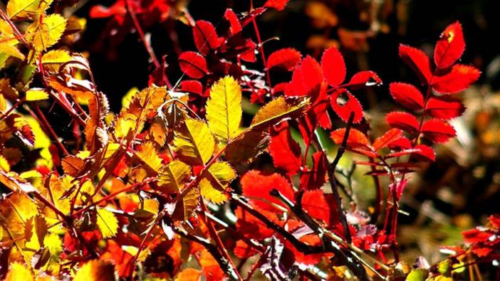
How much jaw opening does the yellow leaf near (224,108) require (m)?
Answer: 0.015
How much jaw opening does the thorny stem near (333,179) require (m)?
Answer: 0.003
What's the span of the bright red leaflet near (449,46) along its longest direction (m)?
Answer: 0.027
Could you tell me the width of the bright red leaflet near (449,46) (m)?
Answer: 0.015
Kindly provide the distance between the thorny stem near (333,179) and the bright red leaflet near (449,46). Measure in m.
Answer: 0.101
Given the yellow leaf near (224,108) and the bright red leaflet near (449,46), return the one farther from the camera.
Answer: bright red leaflet
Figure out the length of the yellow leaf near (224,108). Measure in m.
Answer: 0.029
